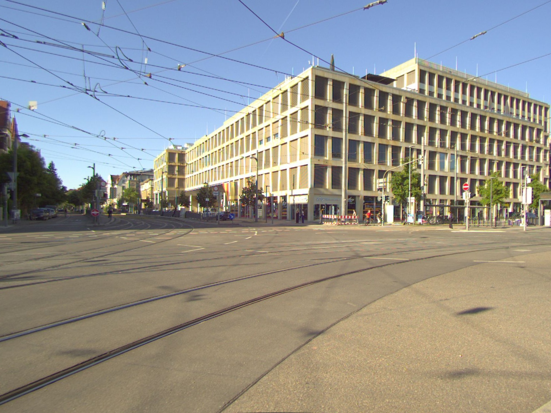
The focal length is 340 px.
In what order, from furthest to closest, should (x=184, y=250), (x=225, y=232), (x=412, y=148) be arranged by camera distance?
(x=412, y=148) > (x=225, y=232) > (x=184, y=250)

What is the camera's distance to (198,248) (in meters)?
11.8

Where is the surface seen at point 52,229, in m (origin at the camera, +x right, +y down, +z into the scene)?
(-12.75, 1.25, 19.56)

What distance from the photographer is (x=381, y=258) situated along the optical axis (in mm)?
9787

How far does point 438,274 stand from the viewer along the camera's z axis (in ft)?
25.3

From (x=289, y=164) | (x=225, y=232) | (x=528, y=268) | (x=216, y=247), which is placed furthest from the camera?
(x=289, y=164)

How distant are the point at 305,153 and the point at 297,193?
5.33 m

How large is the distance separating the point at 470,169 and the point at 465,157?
100 inches

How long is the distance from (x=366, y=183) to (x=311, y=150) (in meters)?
10.3

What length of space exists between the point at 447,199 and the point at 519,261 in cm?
5145

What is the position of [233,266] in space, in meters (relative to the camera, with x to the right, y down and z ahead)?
(-1.03, 1.39, 8.26)

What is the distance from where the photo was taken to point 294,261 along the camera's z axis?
9.27 meters

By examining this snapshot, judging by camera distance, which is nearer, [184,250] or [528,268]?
[528,268]

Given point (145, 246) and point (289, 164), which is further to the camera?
point (289, 164)

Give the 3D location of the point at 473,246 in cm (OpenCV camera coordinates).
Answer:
(816, 158, 1385)

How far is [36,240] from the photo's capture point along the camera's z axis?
535 inches

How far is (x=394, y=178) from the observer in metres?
42.7

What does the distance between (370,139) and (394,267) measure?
141 feet

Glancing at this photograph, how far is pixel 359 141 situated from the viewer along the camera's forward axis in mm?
47553

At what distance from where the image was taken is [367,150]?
48554mm

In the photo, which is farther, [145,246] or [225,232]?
[225,232]

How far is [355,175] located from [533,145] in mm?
47633

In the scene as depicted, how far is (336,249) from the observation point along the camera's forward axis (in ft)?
39.6
